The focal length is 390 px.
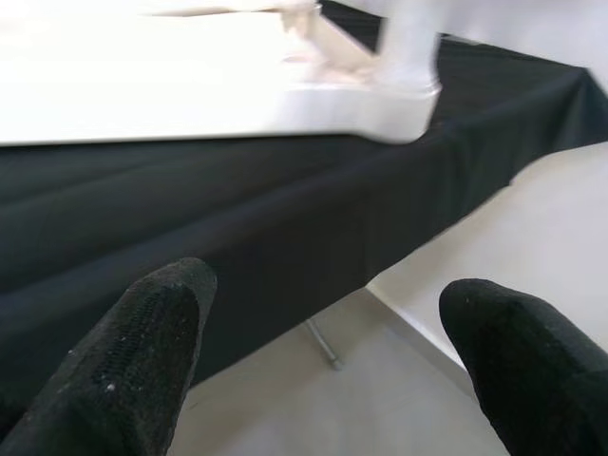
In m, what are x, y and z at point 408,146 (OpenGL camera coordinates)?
(0.082, 0.067, -0.321)

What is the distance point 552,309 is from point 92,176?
267 millimetres

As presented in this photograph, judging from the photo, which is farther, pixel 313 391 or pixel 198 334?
pixel 313 391

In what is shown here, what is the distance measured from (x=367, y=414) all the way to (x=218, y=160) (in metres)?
0.750

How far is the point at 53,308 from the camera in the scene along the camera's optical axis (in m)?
0.188

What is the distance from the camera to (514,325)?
0.074 m

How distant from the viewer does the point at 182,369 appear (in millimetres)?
77

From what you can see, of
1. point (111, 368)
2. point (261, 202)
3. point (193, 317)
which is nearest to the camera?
point (111, 368)

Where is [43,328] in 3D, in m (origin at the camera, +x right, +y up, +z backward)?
(-0.127, -0.048, -0.184)

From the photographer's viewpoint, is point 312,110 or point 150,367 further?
point 312,110

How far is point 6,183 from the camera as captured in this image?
9.42 inches

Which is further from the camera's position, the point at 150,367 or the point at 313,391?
the point at 313,391

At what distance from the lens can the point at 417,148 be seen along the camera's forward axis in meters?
0.320

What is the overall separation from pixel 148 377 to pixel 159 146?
256mm

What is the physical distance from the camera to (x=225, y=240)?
9.20 inches

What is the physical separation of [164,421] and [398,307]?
893 mm

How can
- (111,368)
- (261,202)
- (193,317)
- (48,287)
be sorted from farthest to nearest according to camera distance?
(261,202) > (48,287) > (193,317) > (111,368)

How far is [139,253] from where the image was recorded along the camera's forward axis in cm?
21.6

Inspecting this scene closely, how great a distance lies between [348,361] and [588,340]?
0.920 m

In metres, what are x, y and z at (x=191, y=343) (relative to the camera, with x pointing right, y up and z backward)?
(-0.025, -0.024, -0.082)

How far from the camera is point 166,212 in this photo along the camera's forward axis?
239 mm

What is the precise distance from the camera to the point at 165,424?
0.226ft

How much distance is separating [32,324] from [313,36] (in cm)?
38.7
